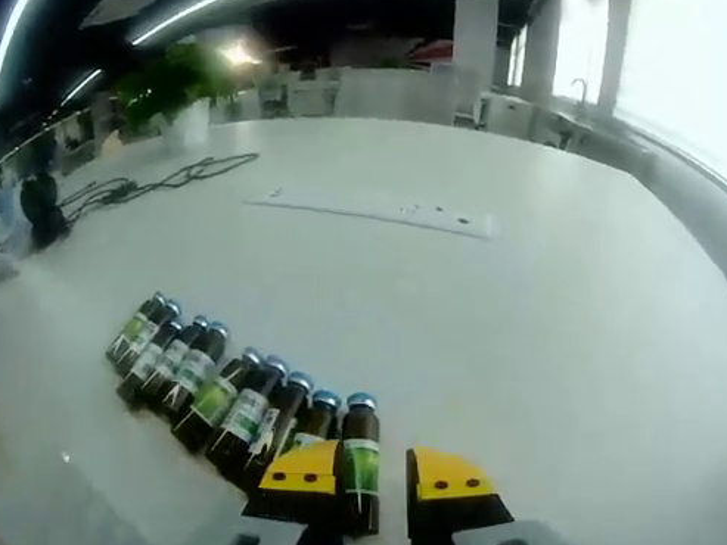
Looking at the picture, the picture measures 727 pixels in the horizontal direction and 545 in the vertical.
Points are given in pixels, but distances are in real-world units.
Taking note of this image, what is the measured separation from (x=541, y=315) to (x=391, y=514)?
0.172m

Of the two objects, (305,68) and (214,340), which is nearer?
(214,340)

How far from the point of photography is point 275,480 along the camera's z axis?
7.4 cm

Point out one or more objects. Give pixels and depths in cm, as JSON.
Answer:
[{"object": "potted plant", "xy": [170, 78], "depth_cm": 52.9}, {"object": "white power strip", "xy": [370, 209], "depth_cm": 33.7}, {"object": "white table", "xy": [561, 332], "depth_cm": 18.9}]

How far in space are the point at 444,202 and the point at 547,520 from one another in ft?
1.080

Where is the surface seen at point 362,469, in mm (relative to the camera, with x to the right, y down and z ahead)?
(-2, 81, 111)

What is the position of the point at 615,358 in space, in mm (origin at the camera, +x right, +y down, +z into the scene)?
(180, 59, 164)

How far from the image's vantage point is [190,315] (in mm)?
212

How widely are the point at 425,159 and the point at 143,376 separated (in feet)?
1.596

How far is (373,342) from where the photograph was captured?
0.625ft

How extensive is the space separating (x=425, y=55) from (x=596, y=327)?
4.739 metres

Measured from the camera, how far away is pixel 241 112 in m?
3.707

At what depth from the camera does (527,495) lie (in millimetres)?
105

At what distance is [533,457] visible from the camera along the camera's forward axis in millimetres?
121

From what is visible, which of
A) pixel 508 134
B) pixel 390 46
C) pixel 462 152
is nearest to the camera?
pixel 462 152

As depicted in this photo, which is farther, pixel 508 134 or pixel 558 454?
pixel 508 134

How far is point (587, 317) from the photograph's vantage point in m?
0.199

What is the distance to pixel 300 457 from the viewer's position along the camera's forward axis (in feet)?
0.284
